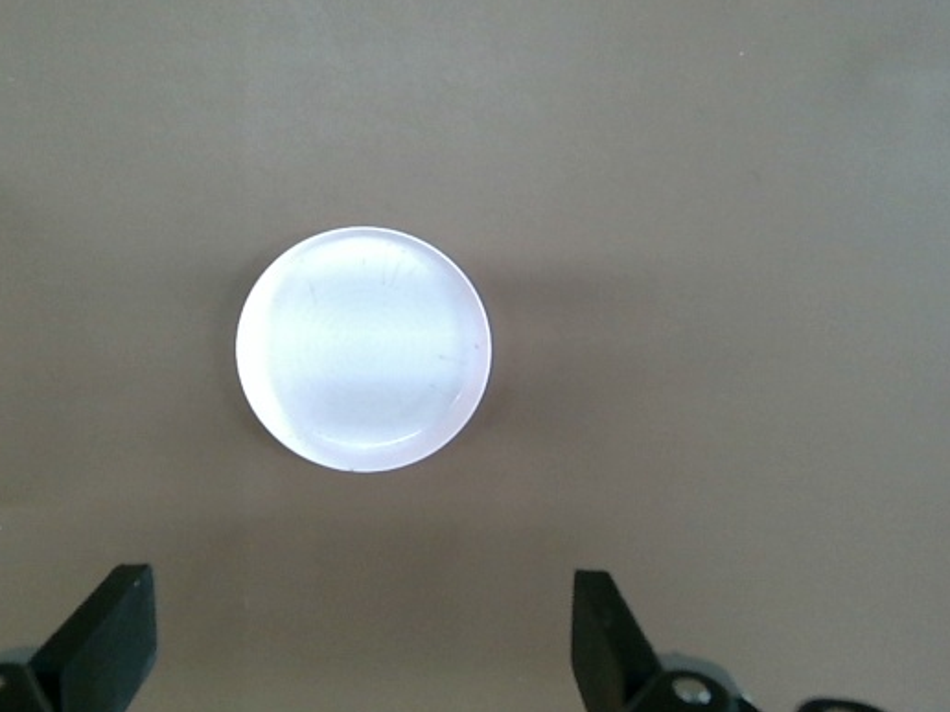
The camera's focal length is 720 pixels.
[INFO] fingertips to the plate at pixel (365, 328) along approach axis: 372 millimeters.
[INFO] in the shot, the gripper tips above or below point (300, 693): Above.
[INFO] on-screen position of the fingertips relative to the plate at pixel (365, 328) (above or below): Below.
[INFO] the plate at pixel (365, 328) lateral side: Left.
